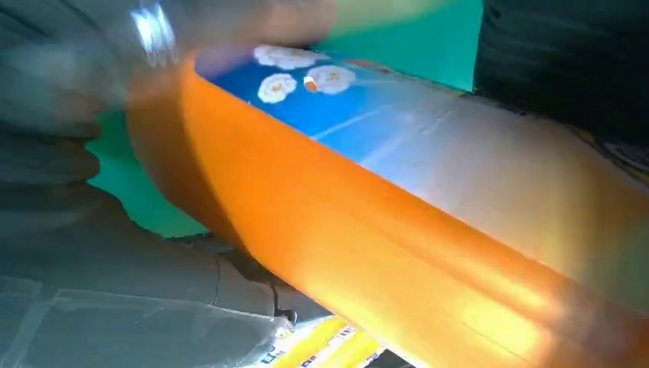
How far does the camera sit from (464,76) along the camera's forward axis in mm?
243
